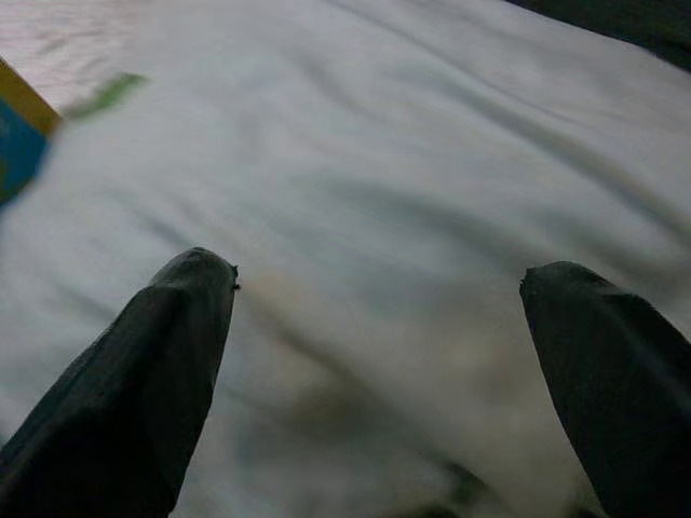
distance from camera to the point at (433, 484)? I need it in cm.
It's roughly 13.7 cm from the lens.
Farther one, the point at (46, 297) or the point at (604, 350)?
Farther: the point at (46, 297)
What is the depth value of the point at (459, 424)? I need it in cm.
12.0 cm or so.
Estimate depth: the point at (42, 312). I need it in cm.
I'd say 13.2 cm.
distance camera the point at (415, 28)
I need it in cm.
It's 16.9 cm away.
